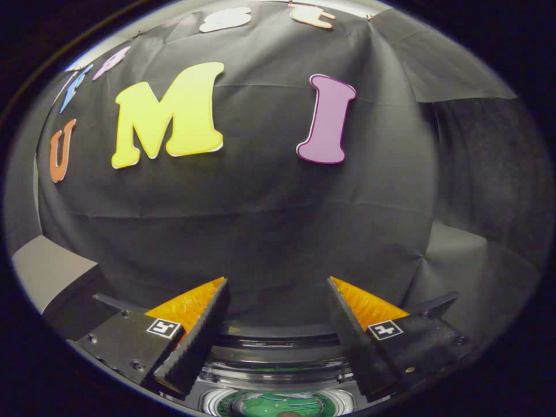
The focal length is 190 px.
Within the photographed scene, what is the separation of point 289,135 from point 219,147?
0.555ft

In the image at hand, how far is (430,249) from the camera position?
410 millimetres

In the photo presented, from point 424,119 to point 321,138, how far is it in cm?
34.2

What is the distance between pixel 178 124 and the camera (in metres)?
0.362

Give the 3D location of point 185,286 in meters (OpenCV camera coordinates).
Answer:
(-0.316, 0.301, 0.524)

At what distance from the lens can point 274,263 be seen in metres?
0.530

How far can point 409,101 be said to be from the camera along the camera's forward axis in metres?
0.346

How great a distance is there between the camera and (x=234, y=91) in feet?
1.185

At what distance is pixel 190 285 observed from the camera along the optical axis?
525 millimetres

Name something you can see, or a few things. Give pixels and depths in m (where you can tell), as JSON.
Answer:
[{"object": "washing machine", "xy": [277, 359]}, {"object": "grey panel", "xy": [48, 269]}, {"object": "black cloth wall", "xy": [265, 220], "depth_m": 0.485}]

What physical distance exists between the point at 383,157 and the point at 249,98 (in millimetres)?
391

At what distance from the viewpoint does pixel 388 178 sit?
0.440m

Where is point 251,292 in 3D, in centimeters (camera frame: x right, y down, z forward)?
(-8.9, 32.1, 55.9)

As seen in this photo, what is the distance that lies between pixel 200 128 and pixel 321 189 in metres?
0.352

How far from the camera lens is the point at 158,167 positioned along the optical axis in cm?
39.6

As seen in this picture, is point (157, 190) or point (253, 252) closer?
point (157, 190)

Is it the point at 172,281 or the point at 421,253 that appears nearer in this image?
the point at 421,253
